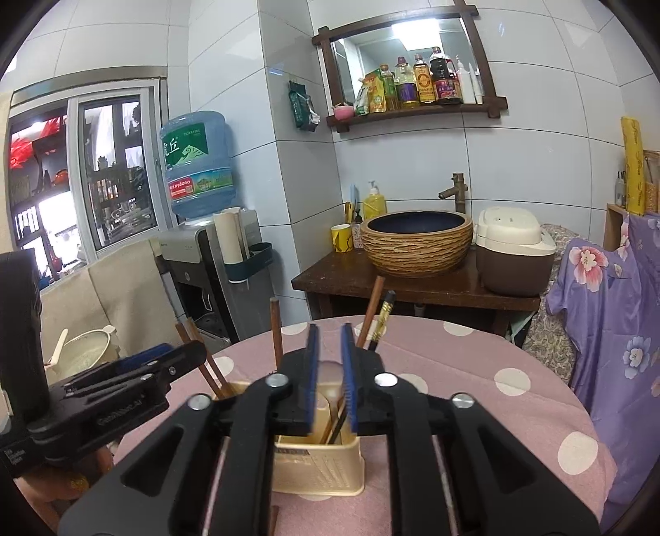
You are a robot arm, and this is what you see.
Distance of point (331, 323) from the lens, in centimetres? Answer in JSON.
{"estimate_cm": 58.8}
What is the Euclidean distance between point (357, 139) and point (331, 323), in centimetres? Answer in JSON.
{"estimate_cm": 83.5}
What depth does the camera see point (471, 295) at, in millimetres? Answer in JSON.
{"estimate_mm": 583}
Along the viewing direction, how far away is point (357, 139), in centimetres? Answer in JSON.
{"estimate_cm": 102.6}
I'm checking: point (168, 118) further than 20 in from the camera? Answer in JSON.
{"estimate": true}
